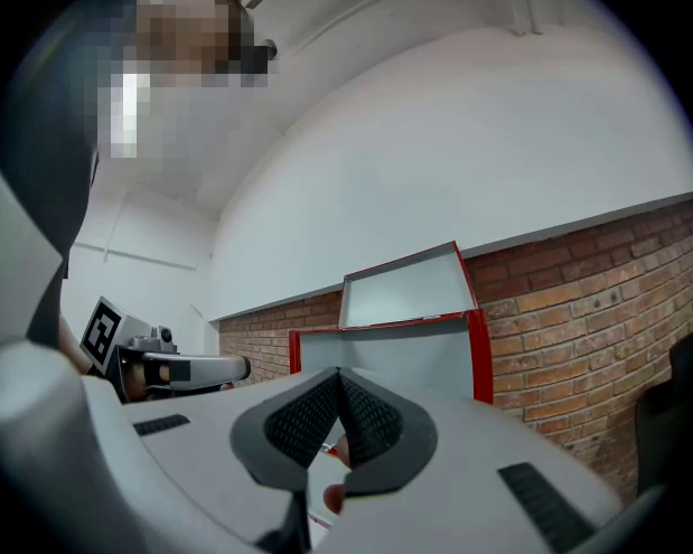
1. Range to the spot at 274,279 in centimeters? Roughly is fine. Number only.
91
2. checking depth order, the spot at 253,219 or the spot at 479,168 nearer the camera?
spot at 479,168
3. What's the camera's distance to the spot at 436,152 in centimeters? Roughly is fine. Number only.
48
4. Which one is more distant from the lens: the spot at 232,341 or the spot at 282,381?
spot at 232,341
